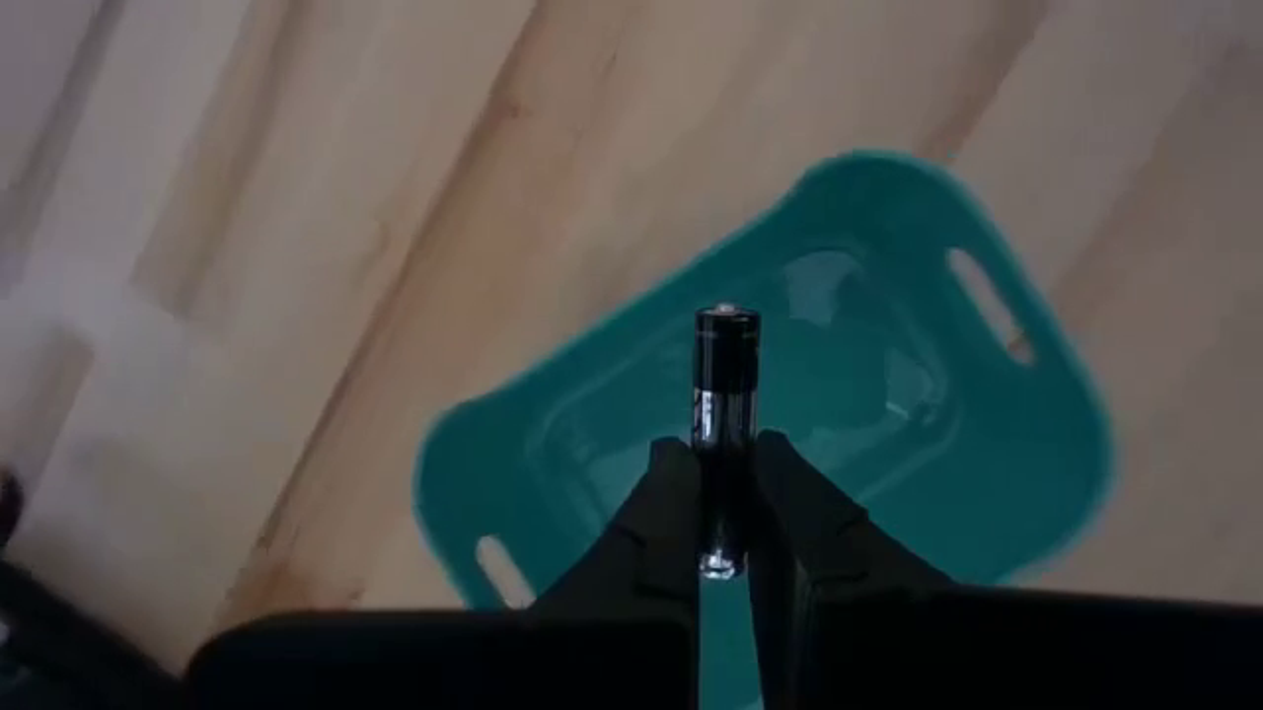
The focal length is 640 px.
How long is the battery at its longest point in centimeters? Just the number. 4
